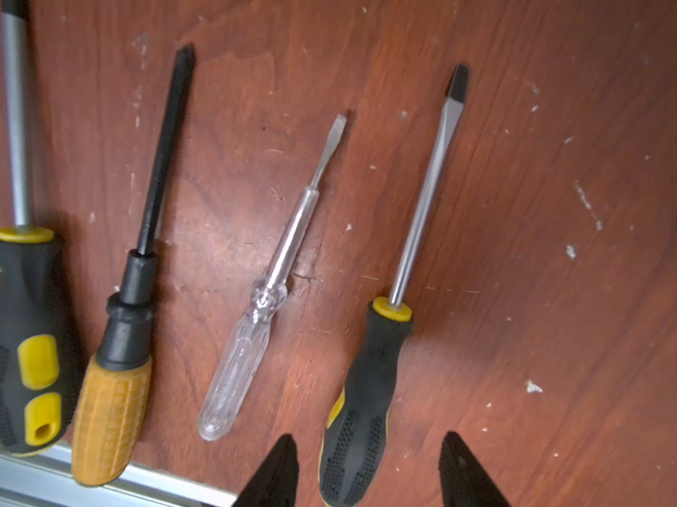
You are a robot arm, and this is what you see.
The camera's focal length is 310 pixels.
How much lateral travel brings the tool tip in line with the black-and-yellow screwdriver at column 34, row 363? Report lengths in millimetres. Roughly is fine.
left: 127 millimetres
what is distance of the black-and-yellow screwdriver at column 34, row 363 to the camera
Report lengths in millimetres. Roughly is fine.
about 116 millimetres
